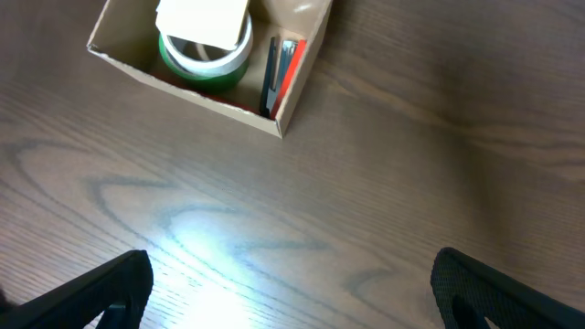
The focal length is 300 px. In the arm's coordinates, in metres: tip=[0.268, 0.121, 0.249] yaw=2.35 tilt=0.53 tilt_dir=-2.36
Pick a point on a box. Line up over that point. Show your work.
Box: pixel (122, 41)
Going straight down, the gripper lands at: (290, 215)
Gap right in the picture ≈ -0.174 m
Gap up in the picture ≈ 0.180 m
Picture right, in the arm's axes = (cos(yaw), sin(yaw)) = (cos(2.35), sin(2.35)) = (-0.703, 0.711)
Picture up, in the arm's axes = (-sin(yaw), cos(yaw)) = (-0.711, -0.703)
Move = gap right × picture right + gap up × picture up = -0.174 × (-0.703, 0.711) + 0.180 × (-0.711, -0.703) = (-0.006, -0.250) m
New position = tip + move = (0.268, 0.121) + (-0.006, -0.250) = (0.262, -0.129) m
Length of the move = √((-0.006)² + (-0.250)²) = 0.250 m
Already lined up (within 0.02 m)? 0.250 ≥ 0.02, so no
